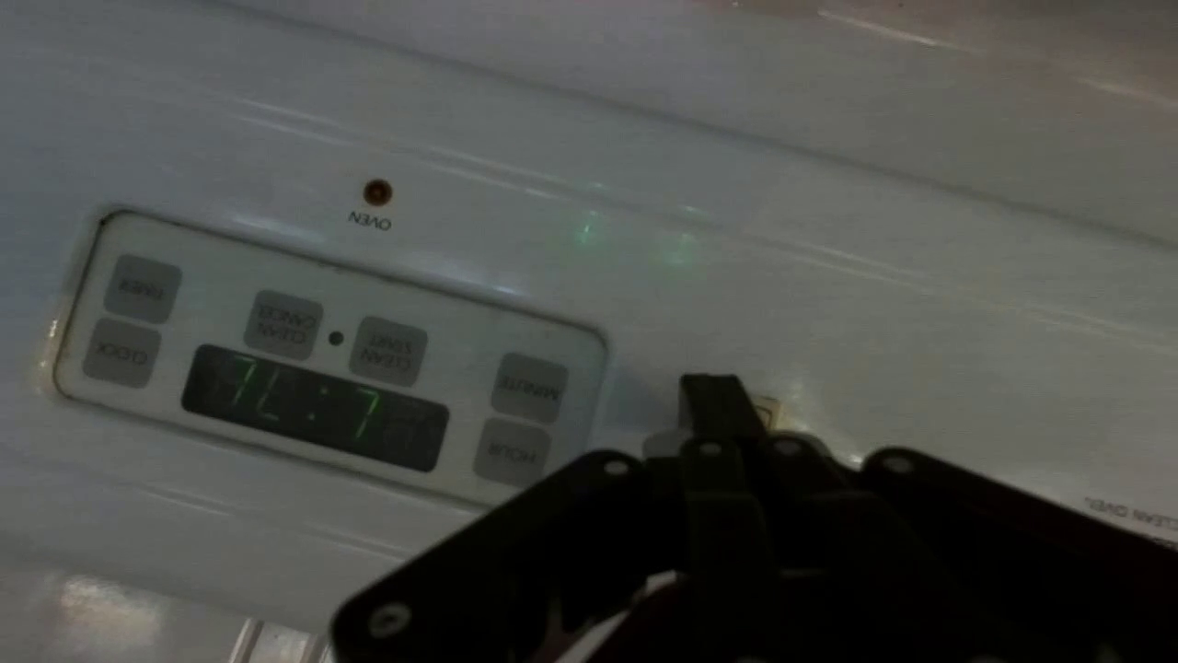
If I push the display from its right side, will it move away from the centre or toward the centre of the photo? Away from the centre.
Does nudging the display on its right side, as the camera sees it, move it farther or closer, relative to the square grey button located at 124,343? Closer.
Which half of the frame is the worse place to drop a tool that must not touch the square grey button located at 124,343, right or left? Left.
